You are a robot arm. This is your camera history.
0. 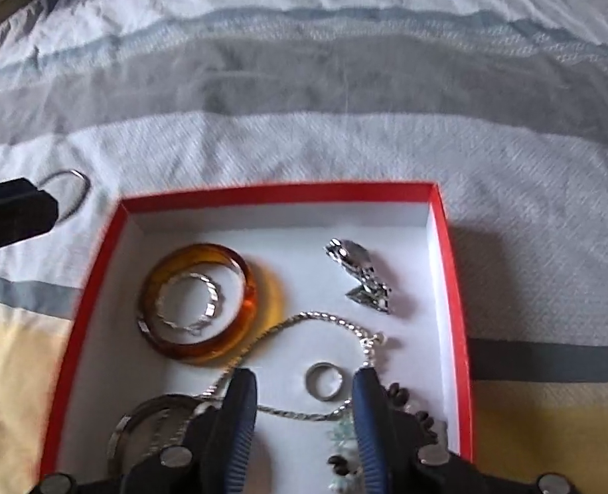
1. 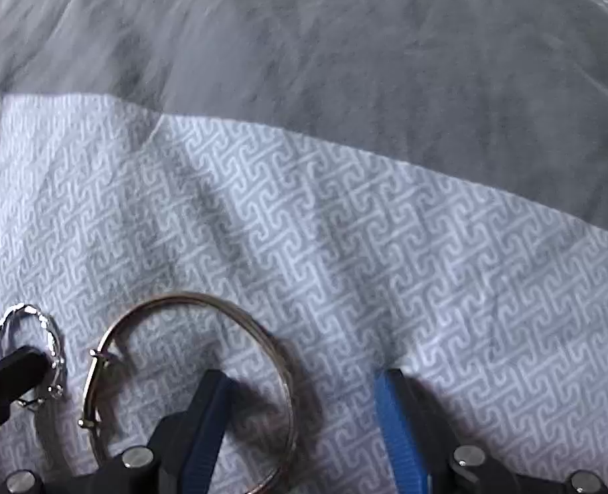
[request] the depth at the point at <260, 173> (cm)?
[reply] 12.7
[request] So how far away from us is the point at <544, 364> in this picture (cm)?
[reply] 10.3
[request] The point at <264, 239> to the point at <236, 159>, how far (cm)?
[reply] 2.9
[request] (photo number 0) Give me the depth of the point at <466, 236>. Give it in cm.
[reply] 24.0
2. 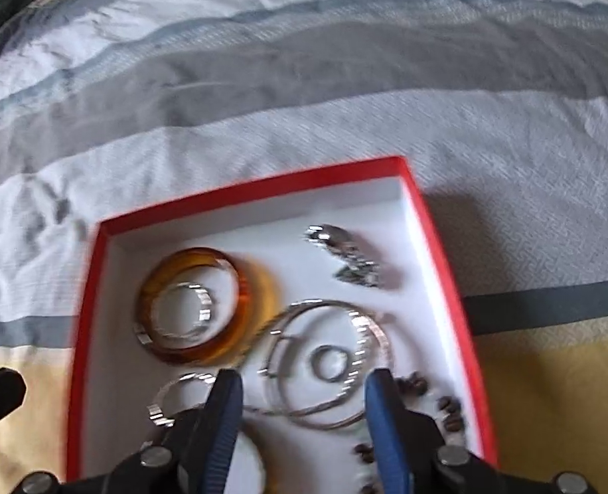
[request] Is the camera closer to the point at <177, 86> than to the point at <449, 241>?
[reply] No
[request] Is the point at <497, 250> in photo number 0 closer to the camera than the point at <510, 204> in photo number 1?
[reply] No
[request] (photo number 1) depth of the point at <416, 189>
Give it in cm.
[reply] 12.1
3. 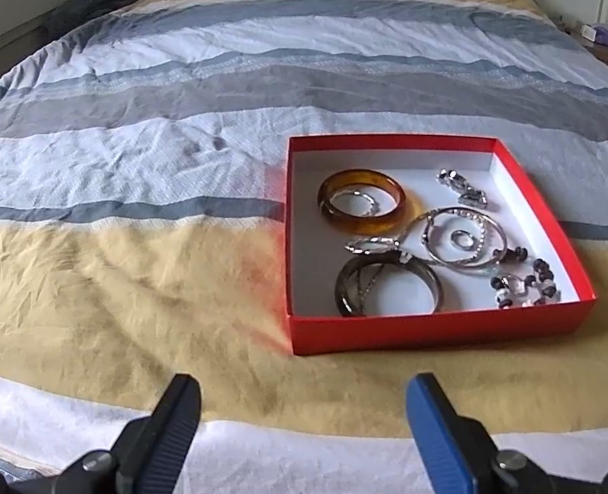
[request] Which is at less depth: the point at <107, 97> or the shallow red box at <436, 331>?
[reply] shallow red box at <436, 331>
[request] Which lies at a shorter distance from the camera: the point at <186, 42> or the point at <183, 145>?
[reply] point at <183, 145>
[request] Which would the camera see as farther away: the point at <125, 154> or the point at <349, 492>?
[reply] point at <125, 154>
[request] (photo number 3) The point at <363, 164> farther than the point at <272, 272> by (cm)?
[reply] 9.1
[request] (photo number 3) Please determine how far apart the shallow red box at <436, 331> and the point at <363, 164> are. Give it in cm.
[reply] 20.2
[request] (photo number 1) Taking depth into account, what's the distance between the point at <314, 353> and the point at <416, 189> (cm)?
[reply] 5.8
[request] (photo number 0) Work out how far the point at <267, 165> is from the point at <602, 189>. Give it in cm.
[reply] 25.8
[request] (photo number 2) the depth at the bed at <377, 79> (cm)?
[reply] 33.2
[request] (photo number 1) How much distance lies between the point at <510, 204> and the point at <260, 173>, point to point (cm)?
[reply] 8.0
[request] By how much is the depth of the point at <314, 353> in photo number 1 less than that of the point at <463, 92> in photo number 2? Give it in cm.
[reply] 19.1
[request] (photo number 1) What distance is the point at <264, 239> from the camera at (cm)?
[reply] 12.1
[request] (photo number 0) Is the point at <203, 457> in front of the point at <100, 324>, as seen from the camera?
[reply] Yes
